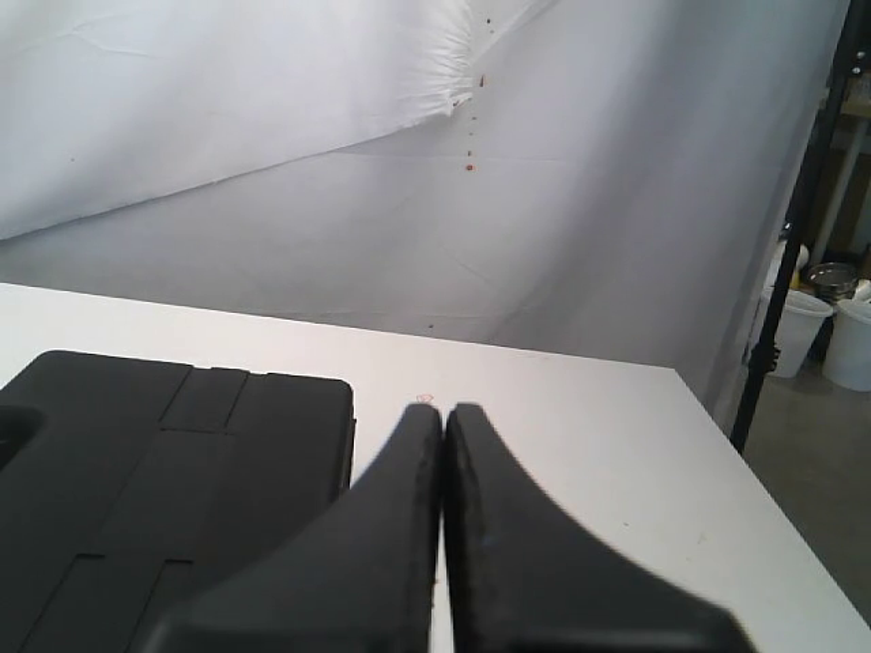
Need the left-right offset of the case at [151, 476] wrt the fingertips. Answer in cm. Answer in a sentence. That's 15 cm left.
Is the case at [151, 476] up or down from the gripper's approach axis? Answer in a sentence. Move the gripper down.
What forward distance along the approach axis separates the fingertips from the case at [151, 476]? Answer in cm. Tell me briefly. Around 21 cm forward.
